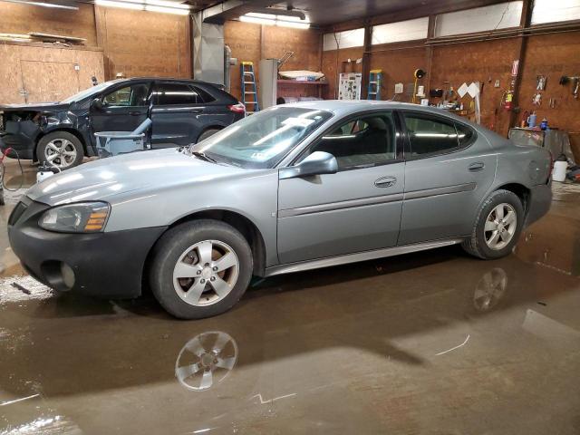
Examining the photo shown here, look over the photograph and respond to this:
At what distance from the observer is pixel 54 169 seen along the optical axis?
218 inches

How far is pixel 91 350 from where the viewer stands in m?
2.54

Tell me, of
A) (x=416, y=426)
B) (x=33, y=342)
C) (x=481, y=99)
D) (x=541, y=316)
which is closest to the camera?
(x=416, y=426)

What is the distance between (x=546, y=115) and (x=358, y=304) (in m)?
8.62

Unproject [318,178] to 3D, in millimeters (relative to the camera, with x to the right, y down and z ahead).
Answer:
(188, -254, 3064)

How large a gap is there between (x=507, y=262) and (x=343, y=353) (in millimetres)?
2243

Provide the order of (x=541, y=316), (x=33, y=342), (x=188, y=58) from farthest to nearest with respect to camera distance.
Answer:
(x=188, y=58) → (x=541, y=316) → (x=33, y=342)

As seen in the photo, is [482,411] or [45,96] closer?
[482,411]

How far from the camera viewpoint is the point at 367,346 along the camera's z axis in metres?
2.68

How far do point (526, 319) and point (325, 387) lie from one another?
5.25ft

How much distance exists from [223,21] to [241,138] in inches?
405

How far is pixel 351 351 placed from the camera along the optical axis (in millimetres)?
2625

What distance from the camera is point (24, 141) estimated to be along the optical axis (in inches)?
282

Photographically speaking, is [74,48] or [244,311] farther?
[74,48]

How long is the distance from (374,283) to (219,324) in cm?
131

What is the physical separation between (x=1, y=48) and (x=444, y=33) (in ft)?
34.6

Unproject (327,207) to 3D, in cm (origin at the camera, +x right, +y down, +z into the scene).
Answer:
(25, -6, 312)

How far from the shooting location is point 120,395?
7.14 ft

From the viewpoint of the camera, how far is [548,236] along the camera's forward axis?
16.5 ft

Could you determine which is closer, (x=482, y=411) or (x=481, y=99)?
(x=482, y=411)

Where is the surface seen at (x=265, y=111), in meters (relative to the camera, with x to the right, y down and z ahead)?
(-0.21, -0.90, 3.93)

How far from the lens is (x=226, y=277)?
298 centimetres

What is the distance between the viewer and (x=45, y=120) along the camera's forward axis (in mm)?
7168
